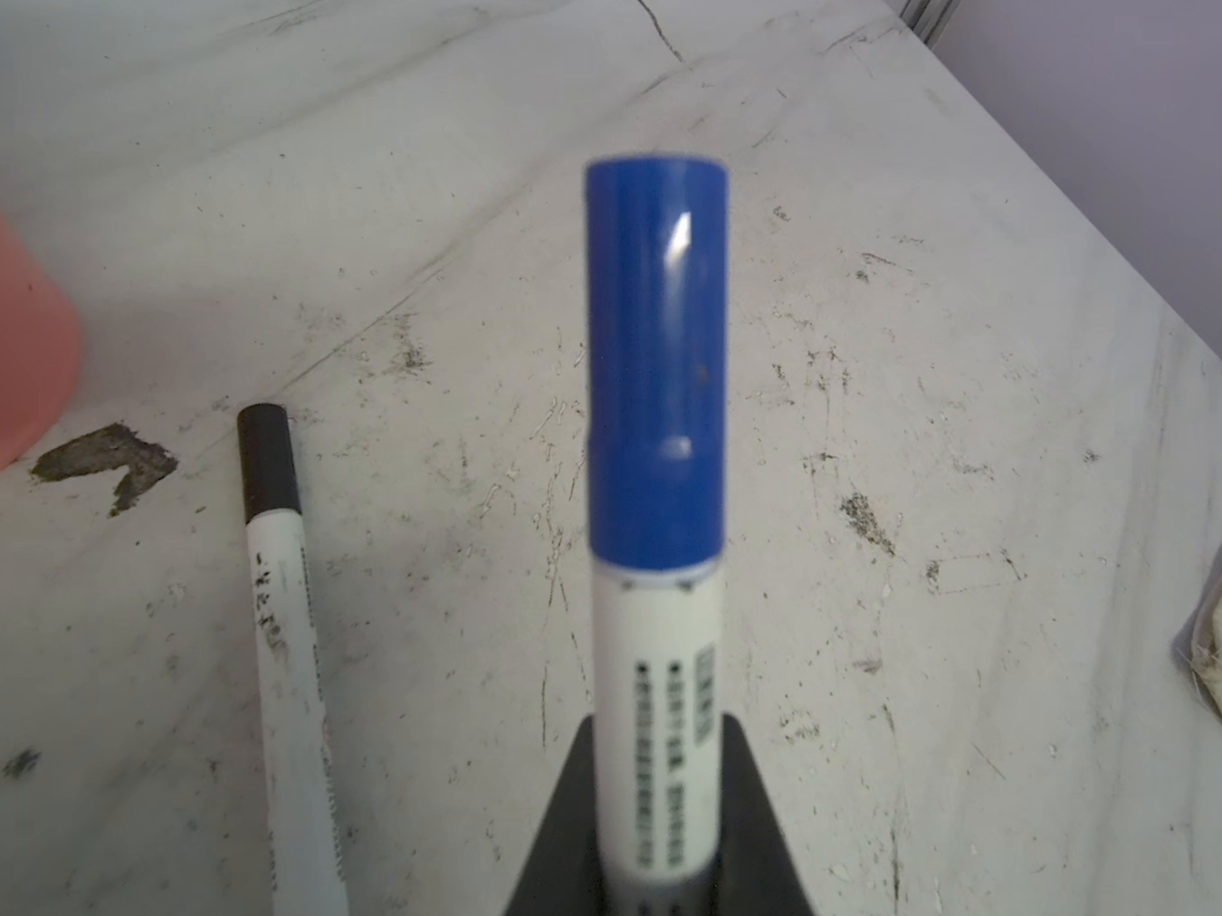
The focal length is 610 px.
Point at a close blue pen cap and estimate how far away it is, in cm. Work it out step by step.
Position in the image: (658, 197)
Endpoints: (589, 362), (724, 362)
Size in the image = 724 - 589 = 135 px
Actual size ≈ 1.2 cm
Distance = focal length × actual size / size in the image = 610 × 1.2 / 135 = 5.4 cm
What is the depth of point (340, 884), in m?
0.139
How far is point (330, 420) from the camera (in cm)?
20.3
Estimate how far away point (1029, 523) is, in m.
0.277
